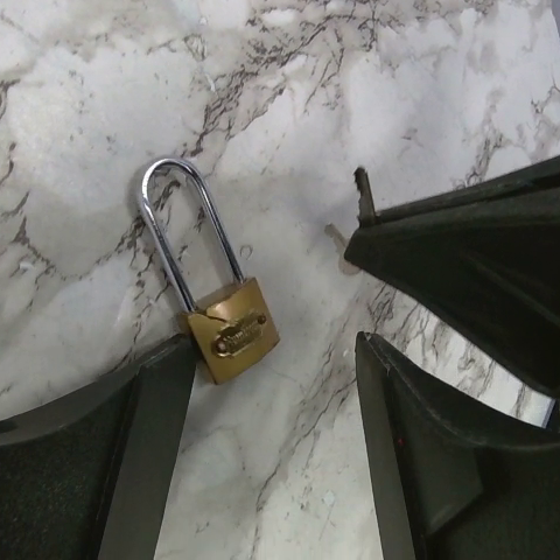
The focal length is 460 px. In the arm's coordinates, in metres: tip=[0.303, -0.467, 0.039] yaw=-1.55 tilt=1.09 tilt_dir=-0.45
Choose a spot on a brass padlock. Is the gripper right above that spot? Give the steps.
Brass padlock: pixel (232, 327)
Going straight down, the gripper lands at: (254, 341)
Gap right in the image ≈ -0.009 m
Gap up in the image ≈ 0.004 m
Image right, in the arm's axes = (cos(yaw), sin(yaw)) = (cos(-1.55), sin(-1.55)) = (0.021, -1.000)
Image up, in the arm's axes = (-sin(yaw), cos(yaw)) = (1.000, 0.021)
Move = gap right × image right + gap up × image up = -0.009 × (0.021, -1.000) + 0.004 × (1.000, 0.021) = (0.004, 0.009) m
Goal = tip + move = (0.303, -0.467) + (0.004, 0.009) = (0.307, -0.458) m
Distance to move = √(0.004² + 0.009²) = 0.010 m
Lined up (within 0.02 m)? 0.010 < 0.02, so yes
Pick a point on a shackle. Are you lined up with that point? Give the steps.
Shackle: pixel (167, 163)
Going straight down, the gripper lands at: (254, 341)
Gap right in the image ≈ -0.028 m
Gap up in the image ≈ 0.058 m
Image right, in the arm's axes = (cos(yaw), sin(yaw)) = (cos(-1.55), sin(-1.55)) = (0.021, -1.000)
Image up, in the arm's axes = (-sin(yaw), cos(yaw)) = (1.000, 0.021)
Move = gap right × image right + gap up × image up = -0.028 × (0.021, -1.000) + 0.058 × (1.000, 0.021) = (0.057, 0.029) m
Goal = tip + move = (0.303, -0.467) + (0.057, 0.029) = (0.360, -0.438) m
Distance to move = √(0.057² + 0.029²) = 0.064 m
Lined up (within 0.02 m)? 0.064 ≥ 0.02, so no
